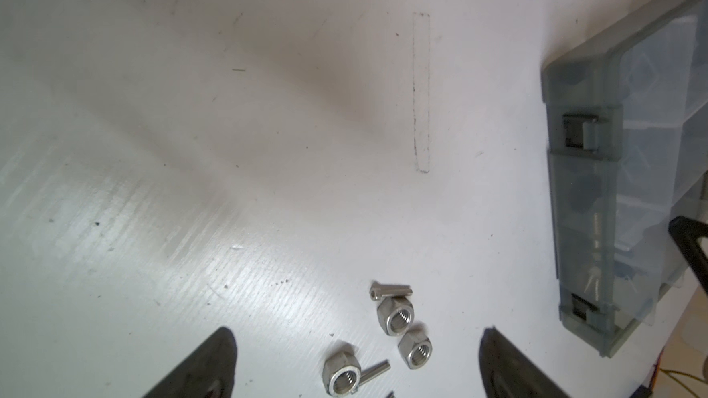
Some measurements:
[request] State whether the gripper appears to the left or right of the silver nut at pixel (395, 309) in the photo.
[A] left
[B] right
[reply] A
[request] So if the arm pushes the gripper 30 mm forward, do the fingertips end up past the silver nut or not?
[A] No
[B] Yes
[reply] A
